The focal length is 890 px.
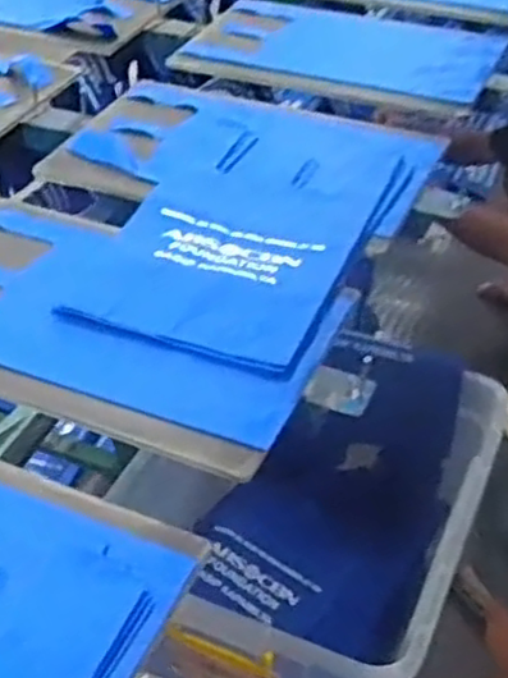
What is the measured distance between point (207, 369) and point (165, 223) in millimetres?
301

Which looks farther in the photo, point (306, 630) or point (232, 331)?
point (306, 630)

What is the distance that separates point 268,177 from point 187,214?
0.164 meters

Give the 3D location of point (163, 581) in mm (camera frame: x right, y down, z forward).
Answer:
(-89, 241, 862)

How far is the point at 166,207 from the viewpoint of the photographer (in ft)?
4.665

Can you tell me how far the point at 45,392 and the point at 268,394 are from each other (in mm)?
284

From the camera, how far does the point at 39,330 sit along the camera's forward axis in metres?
1.220

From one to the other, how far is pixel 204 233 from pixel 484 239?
2.922 ft

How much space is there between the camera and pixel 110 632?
0.796 meters

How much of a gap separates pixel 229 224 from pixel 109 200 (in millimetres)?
248

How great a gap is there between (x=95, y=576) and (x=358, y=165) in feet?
2.866

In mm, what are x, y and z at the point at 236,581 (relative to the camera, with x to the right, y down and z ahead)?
(-33, 470, 1696)

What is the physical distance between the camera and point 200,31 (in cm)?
217.1

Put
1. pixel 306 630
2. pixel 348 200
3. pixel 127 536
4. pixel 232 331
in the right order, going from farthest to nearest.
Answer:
1. pixel 306 630
2. pixel 348 200
3. pixel 232 331
4. pixel 127 536

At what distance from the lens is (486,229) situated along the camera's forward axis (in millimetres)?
2015

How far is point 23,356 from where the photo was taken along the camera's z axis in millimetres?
1232

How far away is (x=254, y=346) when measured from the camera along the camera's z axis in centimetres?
115.2

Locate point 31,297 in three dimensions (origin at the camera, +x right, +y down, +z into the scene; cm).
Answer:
(-31.7, -6.0, 125.7)

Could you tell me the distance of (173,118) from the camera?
1702 millimetres

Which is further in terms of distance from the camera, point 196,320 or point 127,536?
point 196,320

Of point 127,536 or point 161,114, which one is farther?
point 161,114

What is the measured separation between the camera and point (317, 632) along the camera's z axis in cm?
169.1

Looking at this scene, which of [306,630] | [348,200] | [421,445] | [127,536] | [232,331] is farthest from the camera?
[421,445]
